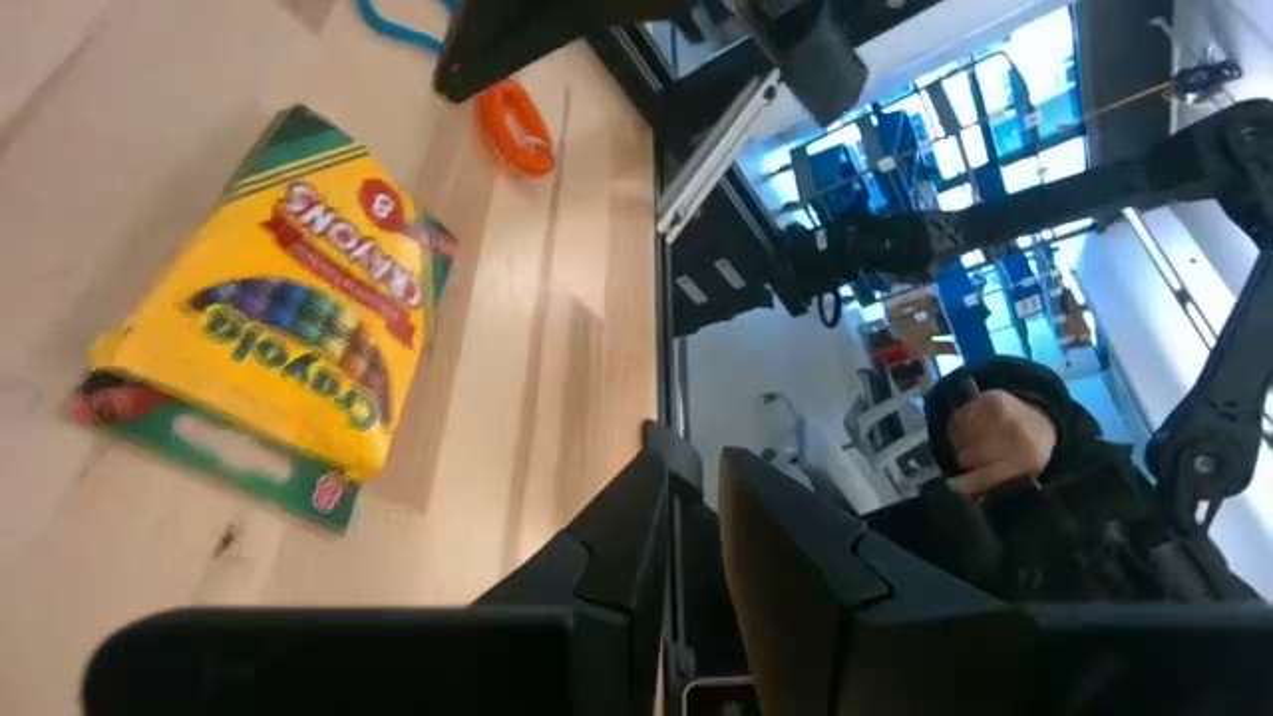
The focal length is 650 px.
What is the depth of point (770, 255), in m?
0.636
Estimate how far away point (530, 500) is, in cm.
25.2
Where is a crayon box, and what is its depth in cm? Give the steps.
Location: (279, 299)
Opposite edges: (173, 256), (419, 364)
Apparent span = sqrt((419 - 173)**2 + (364 - 256)**2) = 269 px
True span ~ 7.1 cm
Depth = focal length * true span / apparent span = 650 * 7.1 / 269 = 17.2 cm
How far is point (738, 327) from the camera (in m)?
3.235
